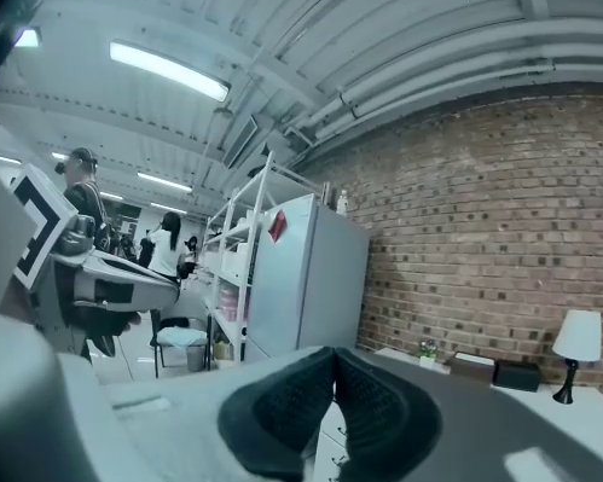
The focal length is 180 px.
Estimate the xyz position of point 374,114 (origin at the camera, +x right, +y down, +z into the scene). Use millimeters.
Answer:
(557, -1067, 1291)

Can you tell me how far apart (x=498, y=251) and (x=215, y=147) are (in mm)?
3745

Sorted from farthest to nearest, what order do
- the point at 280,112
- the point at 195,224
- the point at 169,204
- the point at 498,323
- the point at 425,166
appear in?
1. the point at 195,224
2. the point at 169,204
3. the point at 280,112
4. the point at 425,166
5. the point at 498,323

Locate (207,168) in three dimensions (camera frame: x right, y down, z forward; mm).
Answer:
(-1986, -1516, 3639)

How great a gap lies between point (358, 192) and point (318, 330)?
1.135 meters

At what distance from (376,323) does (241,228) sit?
125.5cm

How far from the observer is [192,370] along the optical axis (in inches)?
57.52

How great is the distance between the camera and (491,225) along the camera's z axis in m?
0.650

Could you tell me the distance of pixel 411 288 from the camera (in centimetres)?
93.7

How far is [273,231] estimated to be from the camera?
3.455 feet

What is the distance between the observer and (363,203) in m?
1.410

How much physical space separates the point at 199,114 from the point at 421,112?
2.667 meters

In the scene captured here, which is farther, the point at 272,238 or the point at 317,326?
the point at 272,238

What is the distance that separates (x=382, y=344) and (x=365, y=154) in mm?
1564

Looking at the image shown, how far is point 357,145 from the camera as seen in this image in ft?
5.384

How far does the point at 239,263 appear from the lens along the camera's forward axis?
144.8 centimetres

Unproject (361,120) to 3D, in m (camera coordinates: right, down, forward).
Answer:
(0.487, -1.066, 1.398)

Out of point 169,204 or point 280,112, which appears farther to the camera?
point 169,204

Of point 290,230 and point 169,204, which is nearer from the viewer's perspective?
point 290,230

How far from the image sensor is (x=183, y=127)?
2.469 meters

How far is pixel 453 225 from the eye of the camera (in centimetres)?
81.9

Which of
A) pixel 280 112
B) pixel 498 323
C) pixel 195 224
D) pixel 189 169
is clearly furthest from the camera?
pixel 195 224

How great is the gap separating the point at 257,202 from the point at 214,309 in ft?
4.178
